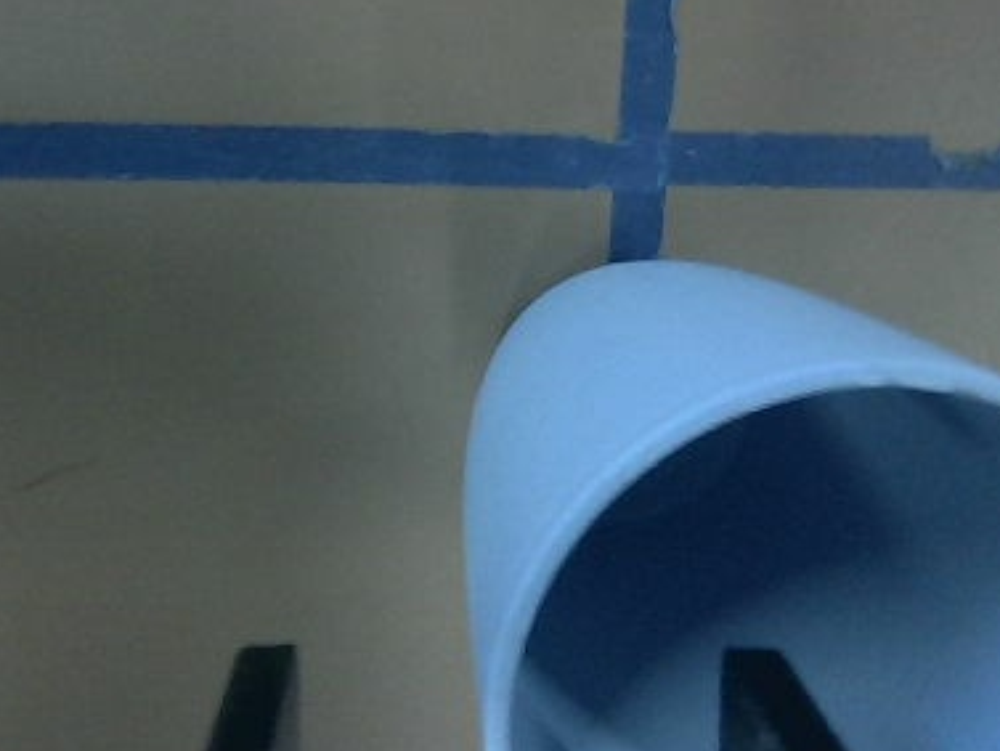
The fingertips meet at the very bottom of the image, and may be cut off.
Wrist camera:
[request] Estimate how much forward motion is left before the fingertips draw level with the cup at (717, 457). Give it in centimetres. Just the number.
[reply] 7.6
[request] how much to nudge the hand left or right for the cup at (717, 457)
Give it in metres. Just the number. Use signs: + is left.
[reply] -0.045
